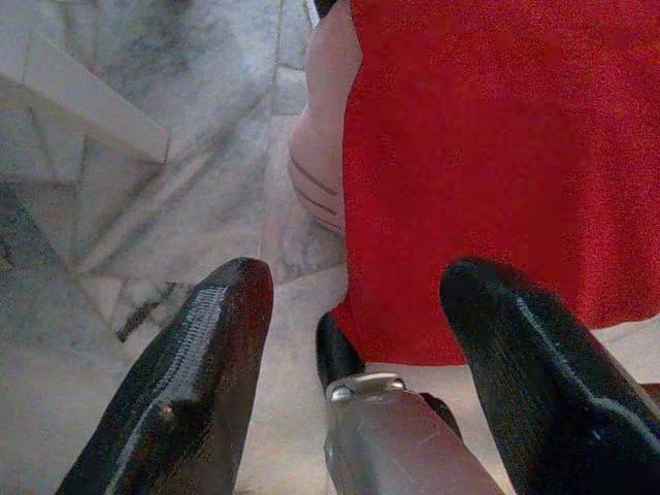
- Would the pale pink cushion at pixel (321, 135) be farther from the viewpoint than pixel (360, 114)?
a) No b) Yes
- b) Yes
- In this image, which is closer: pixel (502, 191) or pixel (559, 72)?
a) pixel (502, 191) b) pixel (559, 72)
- b) pixel (559, 72)
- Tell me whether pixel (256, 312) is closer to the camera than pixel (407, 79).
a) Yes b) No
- a) Yes
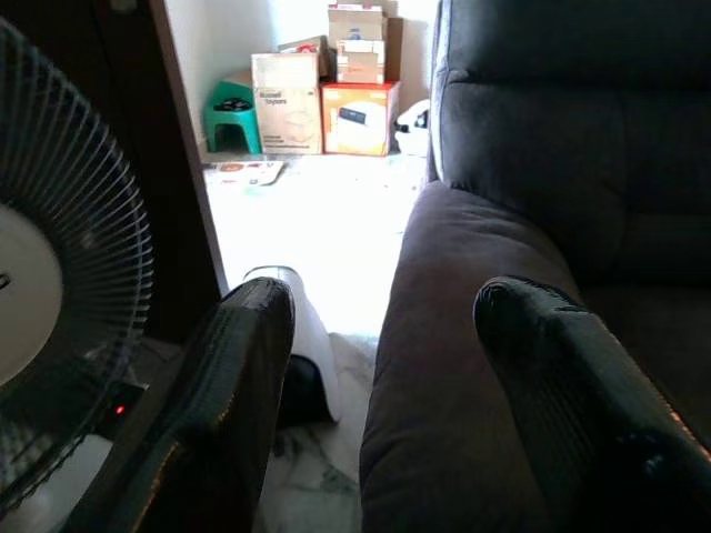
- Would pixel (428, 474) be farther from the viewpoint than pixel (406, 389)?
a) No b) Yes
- a) No
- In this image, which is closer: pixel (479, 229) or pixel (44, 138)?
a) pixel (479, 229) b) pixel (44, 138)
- b) pixel (44, 138)
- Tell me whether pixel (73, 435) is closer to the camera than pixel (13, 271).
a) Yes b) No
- b) No
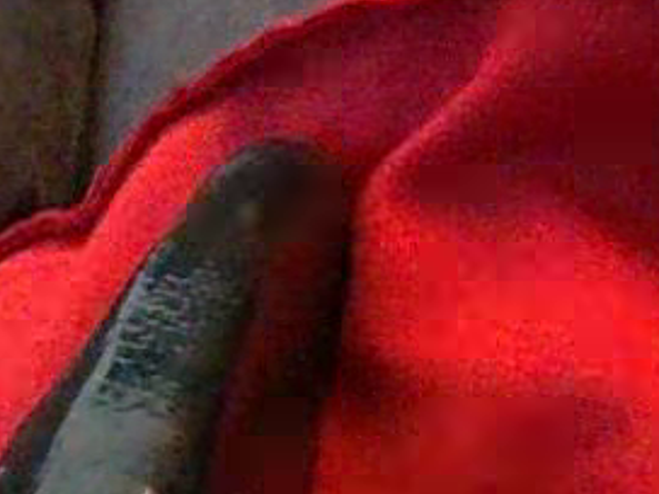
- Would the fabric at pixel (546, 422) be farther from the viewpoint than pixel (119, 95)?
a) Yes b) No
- b) No
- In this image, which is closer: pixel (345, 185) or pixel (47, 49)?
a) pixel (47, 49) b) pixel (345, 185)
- b) pixel (345, 185)
